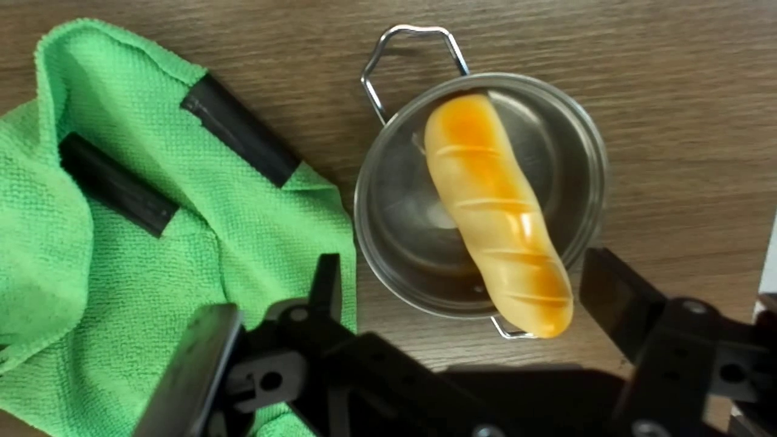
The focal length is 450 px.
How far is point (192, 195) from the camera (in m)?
0.182
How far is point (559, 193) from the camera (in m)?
0.193
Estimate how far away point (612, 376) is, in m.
0.095
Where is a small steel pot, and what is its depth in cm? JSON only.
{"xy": [388, 242], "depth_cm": 20.0}
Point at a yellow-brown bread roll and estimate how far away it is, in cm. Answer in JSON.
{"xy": [497, 212], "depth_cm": 16.4}
